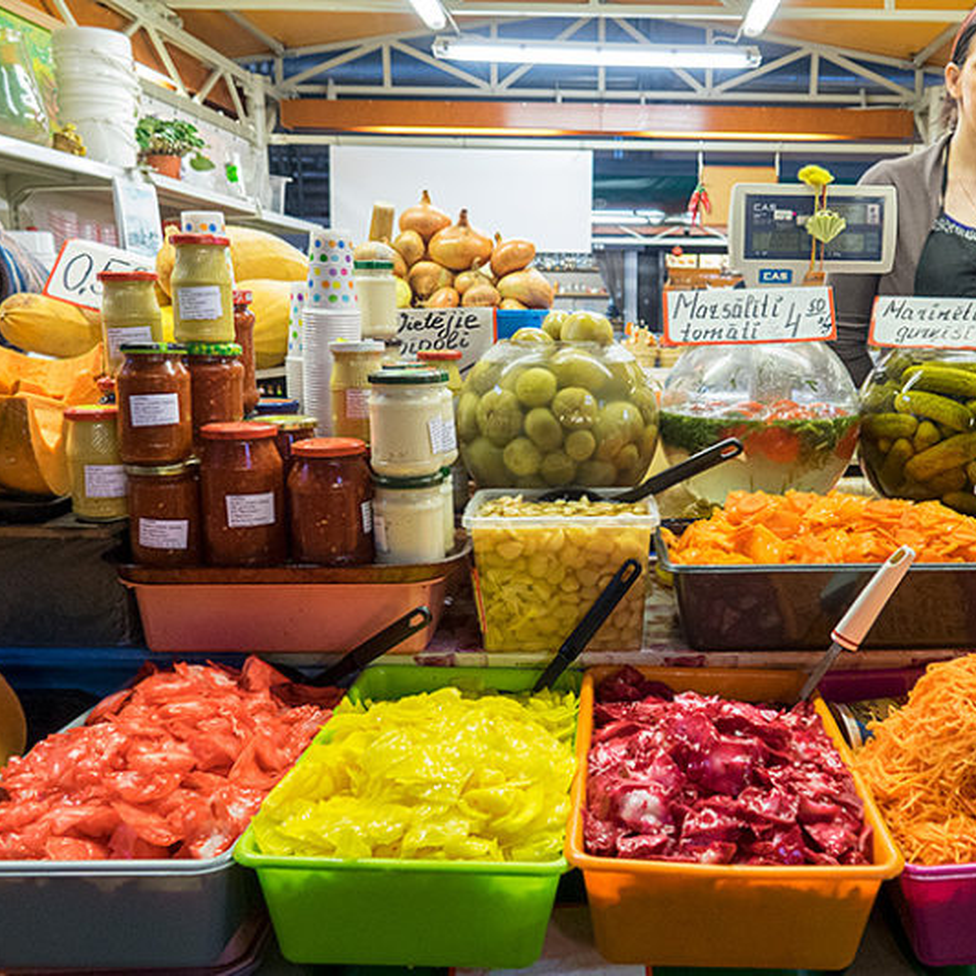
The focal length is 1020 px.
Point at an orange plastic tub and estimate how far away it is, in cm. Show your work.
Pixel: (726, 889)
Edge pixels: (575, 749), (850, 958)
Span in the image = √((850 - 575)² + (958 - 749)²) = 345 px
Actual span ≈ 27.5 cm
Depth = focal length × actual span / span in the image = 1020 × 27.5 / 345 = 81.3 cm
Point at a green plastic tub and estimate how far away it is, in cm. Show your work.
Pixel: (411, 889)
Edge pixels: (330, 962), (579, 676)
Span in the image = √((579 - 330)² + (962 - 676)²) = 379 px
Actual span ≈ 30.3 cm
Depth = focal length × actual span / span in the image = 1020 × 30.3 / 379 = 81.5 cm
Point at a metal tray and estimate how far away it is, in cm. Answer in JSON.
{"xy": [835, 588], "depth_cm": 105.1}
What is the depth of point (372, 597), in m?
1.064
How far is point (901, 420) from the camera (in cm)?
131.9
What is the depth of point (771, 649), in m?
1.086
